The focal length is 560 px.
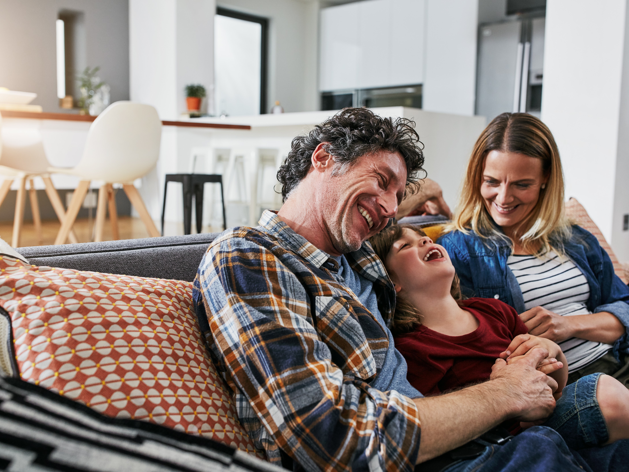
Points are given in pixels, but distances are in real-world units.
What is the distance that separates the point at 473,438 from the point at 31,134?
12.4ft

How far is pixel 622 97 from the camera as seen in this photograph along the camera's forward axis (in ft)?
12.3

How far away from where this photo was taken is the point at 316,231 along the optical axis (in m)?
1.15

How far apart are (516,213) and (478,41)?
5.43 metres

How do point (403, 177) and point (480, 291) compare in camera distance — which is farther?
point (480, 291)

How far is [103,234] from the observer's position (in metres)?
4.37

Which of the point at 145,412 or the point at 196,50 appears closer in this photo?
the point at 145,412

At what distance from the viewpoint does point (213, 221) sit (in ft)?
20.8

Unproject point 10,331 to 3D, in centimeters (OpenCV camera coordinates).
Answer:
(-42, 13, 77)

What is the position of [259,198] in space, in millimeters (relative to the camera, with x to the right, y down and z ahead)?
(-569, -390, 5791)

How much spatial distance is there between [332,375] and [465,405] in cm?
23

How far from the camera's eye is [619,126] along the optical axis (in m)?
3.75

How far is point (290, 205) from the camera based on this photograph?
1204mm

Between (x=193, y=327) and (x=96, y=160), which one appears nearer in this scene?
(x=193, y=327)

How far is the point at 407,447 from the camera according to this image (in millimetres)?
807

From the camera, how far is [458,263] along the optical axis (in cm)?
169

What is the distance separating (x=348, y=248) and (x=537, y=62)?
569 centimetres

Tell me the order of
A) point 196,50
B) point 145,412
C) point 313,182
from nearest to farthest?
1. point 145,412
2. point 313,182
3. point 196,50

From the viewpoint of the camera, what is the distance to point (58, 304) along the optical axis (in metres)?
0.80

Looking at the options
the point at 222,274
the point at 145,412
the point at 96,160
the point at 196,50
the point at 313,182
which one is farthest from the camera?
the point at 196,50

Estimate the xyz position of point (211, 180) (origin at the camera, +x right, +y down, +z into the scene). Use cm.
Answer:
(-72, -39, 390)

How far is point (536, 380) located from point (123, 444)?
2.53 ft

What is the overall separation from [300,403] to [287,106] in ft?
24.9
